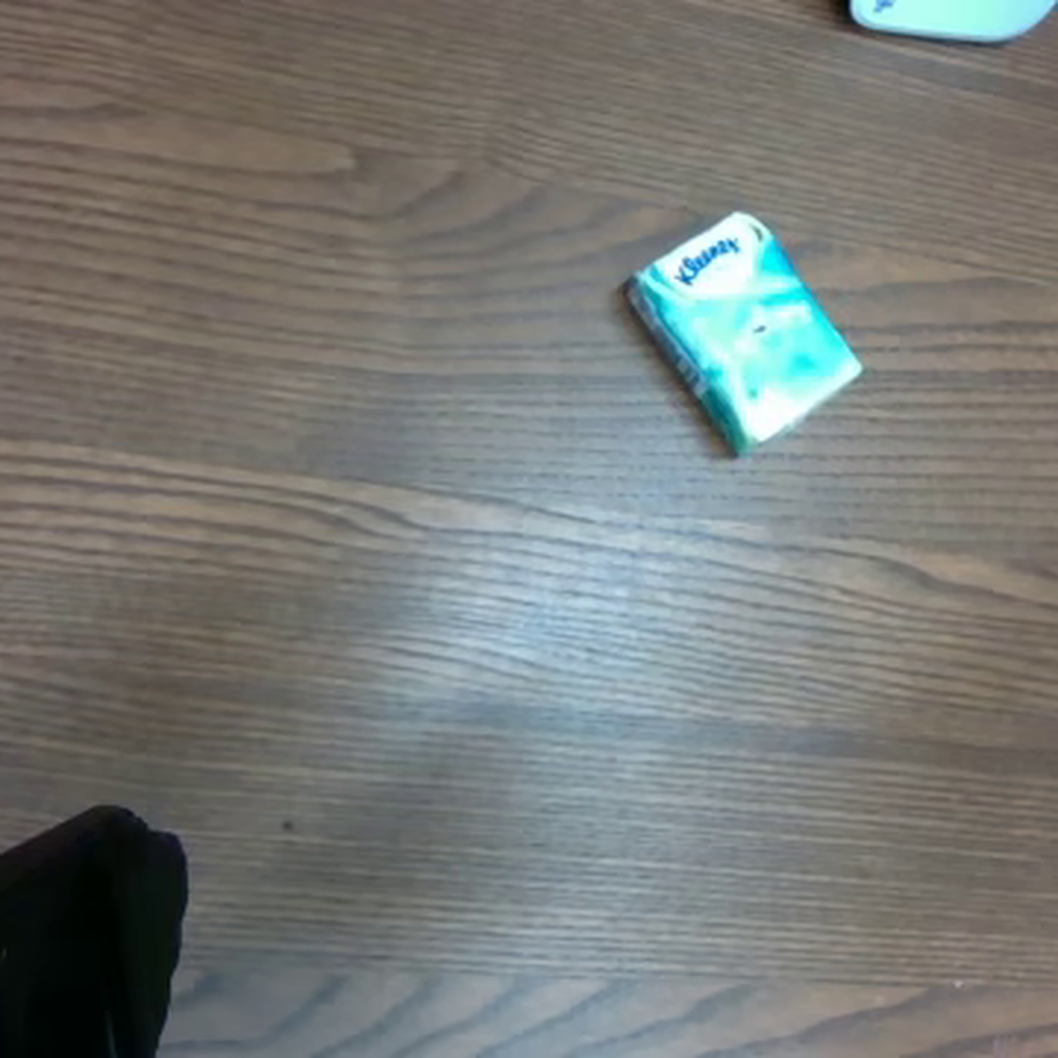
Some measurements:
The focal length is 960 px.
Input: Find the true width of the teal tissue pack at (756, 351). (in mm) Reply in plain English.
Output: The physical width of the teal tissue pack at (756, 351) comes out to 53 mm.
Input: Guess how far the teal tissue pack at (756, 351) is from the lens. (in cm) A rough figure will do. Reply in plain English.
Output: The teal tissue pack at (756, 351) appears at a camera distance of 34 cm.
